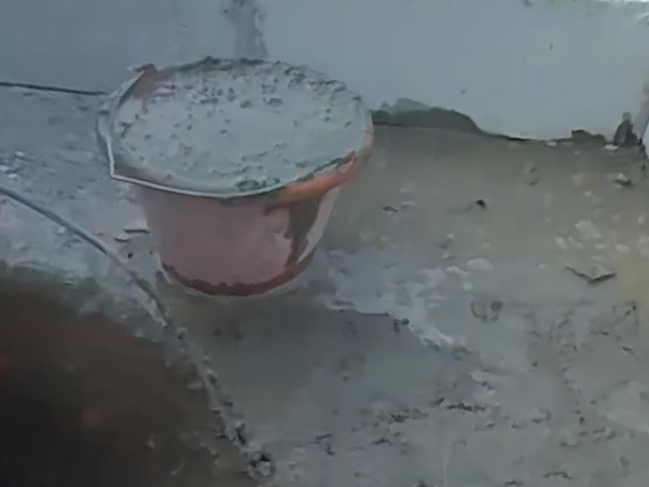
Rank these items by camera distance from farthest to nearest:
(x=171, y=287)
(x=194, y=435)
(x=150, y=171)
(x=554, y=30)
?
(x=554, y=30), (x=171, y=287), (x=150, y=171), (x=194, y=435)

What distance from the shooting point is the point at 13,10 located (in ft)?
3.025

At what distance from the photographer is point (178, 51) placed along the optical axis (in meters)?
0.905

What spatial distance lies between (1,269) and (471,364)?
0.436 metres

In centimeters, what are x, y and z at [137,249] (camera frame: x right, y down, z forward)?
(-20.0, 0.6, 71.4)

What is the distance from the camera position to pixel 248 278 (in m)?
0.641

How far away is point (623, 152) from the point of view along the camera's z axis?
36.80 inches

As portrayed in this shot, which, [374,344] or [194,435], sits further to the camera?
[374,344]

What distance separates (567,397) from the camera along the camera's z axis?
57.1cm

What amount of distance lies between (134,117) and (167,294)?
17.1 centimetres

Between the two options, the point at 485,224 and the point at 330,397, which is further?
the point at 485,224

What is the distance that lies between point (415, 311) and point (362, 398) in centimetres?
12.5

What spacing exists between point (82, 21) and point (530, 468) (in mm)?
795

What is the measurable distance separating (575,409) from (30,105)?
31.38 inches

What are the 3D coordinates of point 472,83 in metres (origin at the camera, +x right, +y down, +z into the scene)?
(0.205, -0.222, 0.926)

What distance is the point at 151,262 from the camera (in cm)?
70.4

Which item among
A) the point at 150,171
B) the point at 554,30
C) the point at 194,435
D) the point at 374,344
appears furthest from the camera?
the point at 554,30

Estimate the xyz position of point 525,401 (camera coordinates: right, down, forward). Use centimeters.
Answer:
(16.9, 13.3, 56.2)

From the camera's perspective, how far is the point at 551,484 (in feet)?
1.638

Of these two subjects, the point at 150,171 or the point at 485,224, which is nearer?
the point at 150,171

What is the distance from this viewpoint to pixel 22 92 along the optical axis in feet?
3.146

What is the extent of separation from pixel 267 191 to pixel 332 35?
44.5 centimetres

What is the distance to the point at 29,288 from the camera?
263mm
